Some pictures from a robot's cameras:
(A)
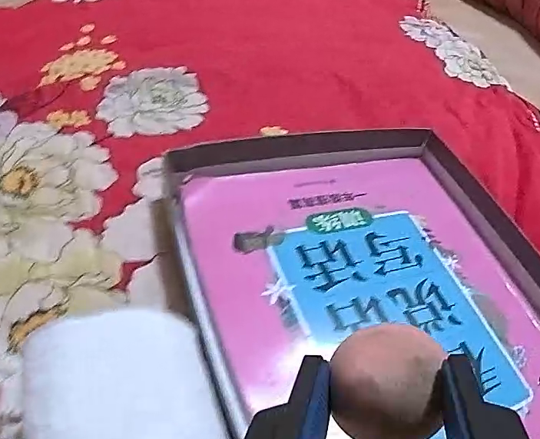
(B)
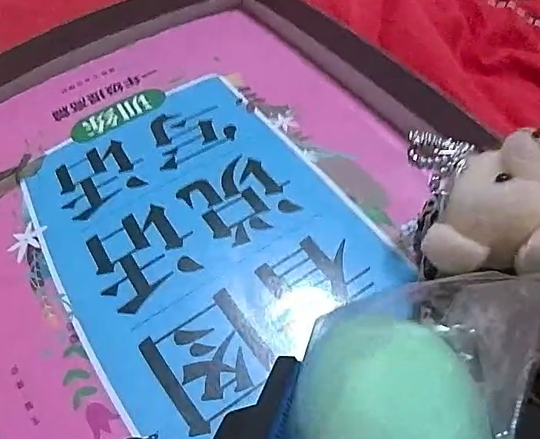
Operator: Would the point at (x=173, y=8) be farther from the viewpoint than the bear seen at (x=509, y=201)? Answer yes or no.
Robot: Yes
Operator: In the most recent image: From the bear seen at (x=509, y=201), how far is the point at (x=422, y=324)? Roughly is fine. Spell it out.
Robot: Two inches
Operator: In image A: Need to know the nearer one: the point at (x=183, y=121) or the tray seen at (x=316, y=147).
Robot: The tray seen at (x=316, y=147)
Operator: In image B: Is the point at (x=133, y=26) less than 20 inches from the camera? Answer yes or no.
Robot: Yes
